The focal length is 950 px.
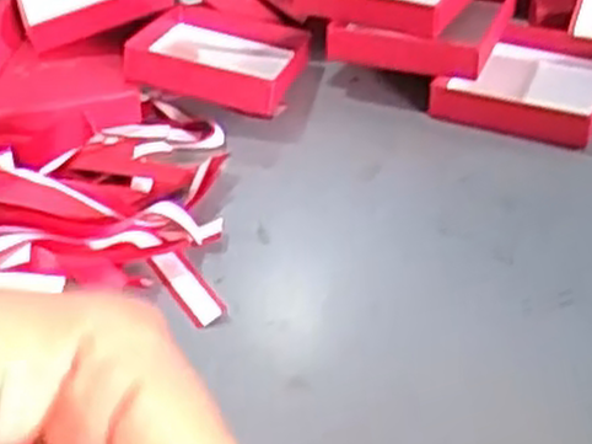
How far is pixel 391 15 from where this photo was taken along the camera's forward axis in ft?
1.82

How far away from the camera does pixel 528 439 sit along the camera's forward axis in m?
0.36

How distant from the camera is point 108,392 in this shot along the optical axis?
0.17 m

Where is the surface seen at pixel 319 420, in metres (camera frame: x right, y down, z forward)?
(0.009, 0.078, 0.374)

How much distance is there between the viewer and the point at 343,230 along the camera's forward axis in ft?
1.53

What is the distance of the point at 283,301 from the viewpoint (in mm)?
427

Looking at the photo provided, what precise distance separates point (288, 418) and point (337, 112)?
0.25 metres

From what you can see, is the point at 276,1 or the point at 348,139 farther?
the point at 276,1

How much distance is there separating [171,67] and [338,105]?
10.7 centimetres

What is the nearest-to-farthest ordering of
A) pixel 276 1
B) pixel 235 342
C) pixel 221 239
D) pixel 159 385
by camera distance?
pixel 159 385 < pixel 235 342 < pixel 221 239 < pixel 276 1

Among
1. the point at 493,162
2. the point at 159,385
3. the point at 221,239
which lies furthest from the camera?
the point at 493,162

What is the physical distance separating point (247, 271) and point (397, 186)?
10.1cm

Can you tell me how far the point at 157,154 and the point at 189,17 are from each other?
13.8cm

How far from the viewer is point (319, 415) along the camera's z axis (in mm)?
376

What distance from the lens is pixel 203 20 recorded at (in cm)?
61.7

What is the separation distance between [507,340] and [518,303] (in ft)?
0.09

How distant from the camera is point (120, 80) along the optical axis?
54.9 centimetres

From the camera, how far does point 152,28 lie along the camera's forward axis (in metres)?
0.60

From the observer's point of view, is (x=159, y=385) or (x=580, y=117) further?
(x=580, y=117)

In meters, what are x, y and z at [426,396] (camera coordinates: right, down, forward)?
(0.052, 0.070, 0.381)

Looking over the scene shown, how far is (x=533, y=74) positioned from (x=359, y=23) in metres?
0.12

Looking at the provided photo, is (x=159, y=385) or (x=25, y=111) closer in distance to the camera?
(x=159, y=385)

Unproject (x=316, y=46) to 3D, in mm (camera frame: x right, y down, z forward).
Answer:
(13, -112, 610)
